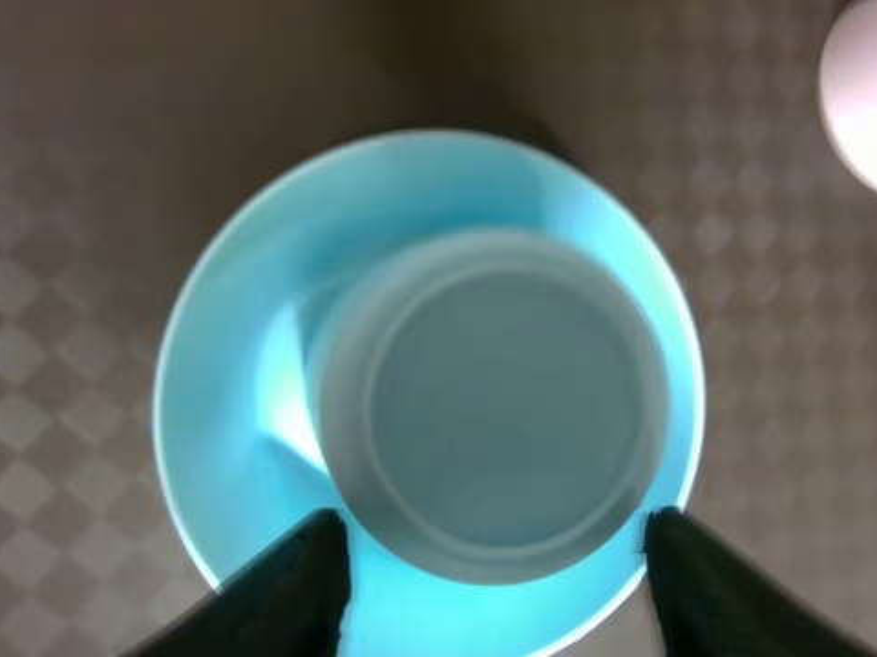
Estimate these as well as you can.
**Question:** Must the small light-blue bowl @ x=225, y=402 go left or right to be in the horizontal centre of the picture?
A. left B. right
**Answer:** B

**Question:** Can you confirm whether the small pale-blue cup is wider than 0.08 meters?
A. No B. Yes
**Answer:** A

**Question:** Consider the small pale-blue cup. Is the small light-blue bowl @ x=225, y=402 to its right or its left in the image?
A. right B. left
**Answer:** B

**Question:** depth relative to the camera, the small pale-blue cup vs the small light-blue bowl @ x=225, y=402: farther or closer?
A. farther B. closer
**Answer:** B

